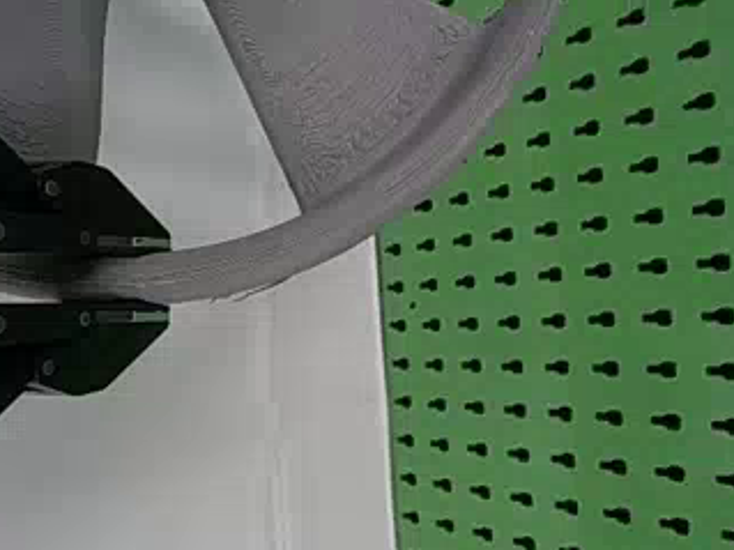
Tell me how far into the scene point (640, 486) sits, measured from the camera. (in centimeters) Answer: 48.6 centimeters
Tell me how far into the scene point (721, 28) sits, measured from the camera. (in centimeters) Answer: 44.9 centimeters
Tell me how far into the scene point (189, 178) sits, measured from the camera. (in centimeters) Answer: 44.6 centimeters
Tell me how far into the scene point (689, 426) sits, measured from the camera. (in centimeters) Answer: 46.2 centimeters
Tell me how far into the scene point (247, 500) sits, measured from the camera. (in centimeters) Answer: 46.7 centimeters
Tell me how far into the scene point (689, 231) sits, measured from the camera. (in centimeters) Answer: 46.4 centimeters
